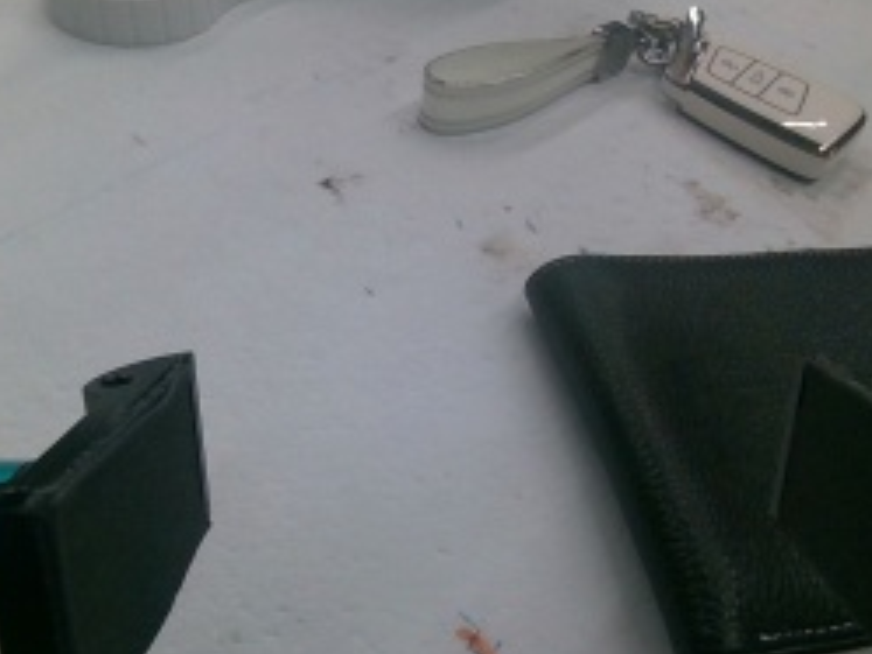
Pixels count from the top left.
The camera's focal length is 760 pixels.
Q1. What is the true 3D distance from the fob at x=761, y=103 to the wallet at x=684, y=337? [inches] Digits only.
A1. 4.7

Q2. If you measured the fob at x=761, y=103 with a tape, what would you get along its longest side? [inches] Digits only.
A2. 2.5

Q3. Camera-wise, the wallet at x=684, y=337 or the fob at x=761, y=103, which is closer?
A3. wallet

